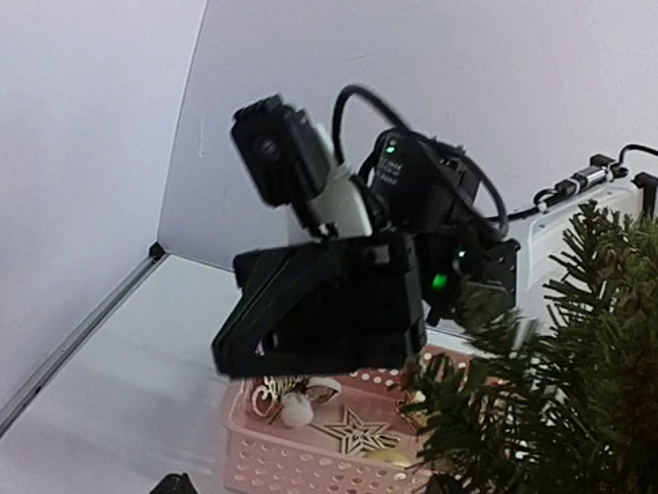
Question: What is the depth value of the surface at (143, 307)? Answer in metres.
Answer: 0.56 m.

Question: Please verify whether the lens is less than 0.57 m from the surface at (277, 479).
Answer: Yes.

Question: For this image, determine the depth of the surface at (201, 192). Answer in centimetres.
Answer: 72 cm.

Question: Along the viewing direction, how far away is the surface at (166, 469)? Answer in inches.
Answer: 13 in.

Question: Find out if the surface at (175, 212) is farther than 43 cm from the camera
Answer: Yes.

